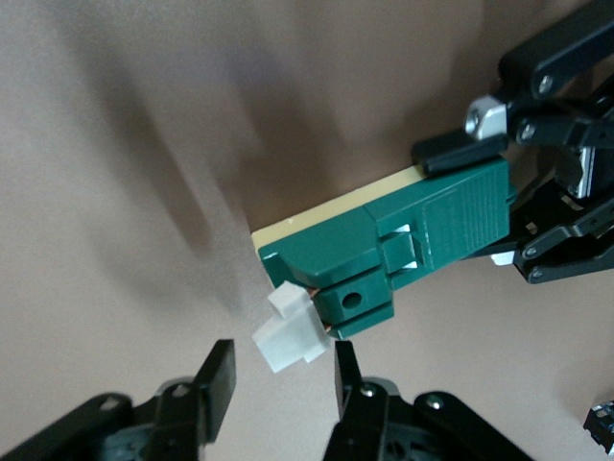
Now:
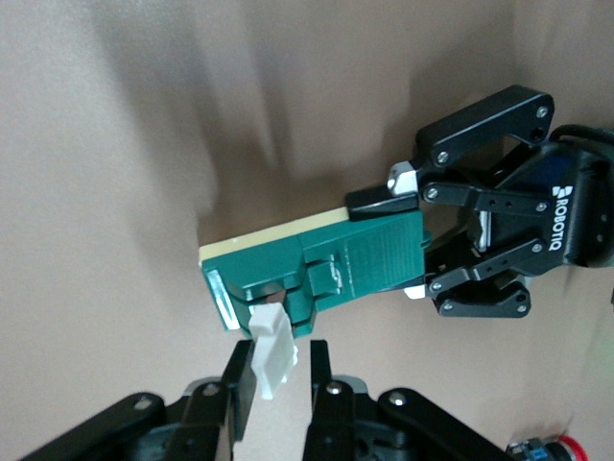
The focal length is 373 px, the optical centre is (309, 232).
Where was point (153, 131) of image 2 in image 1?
[184, 102]
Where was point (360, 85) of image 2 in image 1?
[421, 14]
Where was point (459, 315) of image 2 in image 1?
[548, 280]
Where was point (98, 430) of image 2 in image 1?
on the gripper
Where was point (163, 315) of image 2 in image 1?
[219, 314]
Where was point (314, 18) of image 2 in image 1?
out of view
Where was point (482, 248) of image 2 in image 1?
[580, 194]
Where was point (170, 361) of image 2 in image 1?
hidden
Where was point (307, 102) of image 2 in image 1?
[360, 43]
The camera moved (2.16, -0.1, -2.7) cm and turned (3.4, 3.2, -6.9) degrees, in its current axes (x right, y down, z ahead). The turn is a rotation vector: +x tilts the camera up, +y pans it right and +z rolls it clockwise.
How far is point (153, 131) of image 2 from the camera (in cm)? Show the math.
Same point in image 1: (184, 102)
Lens distortion: small
With the camera's turn undone = (184, 102) rotated by (-3.4, -3.2, 6.9) degrees = (179, 109)
Disparity in x = 179 − 153 = 26 px
Pixels from centre = 179 − 309 = -130 px
Depth = (focal length × move right − pixels from centre × move ahead) / disparity = (373 × 2.16 − (-130) × (-2.7)) / 26 = (805.68 − 351) / 26 = 454.68 / 26 = 17.5 cm
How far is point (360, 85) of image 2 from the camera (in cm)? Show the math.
Same point in image 1: (421, 14)
Lens distortion: small
With the camera's turn undone = (421, 14) rotated by (-3.4, -3.2, 6.9) degrees = (418, 59)
Disparity in x = 418 − 360 = 58 px
Pixels from centre = 418 − 309 = 109 px
Depth = (focal length × move right − pixels from centre × move ahead) / disparity = (373 × 2.16 − 109 × (-2.7)) / 58 = (805.68 − (-294.3)) / 58 = 1099.98 / 58 = 19.0 cm
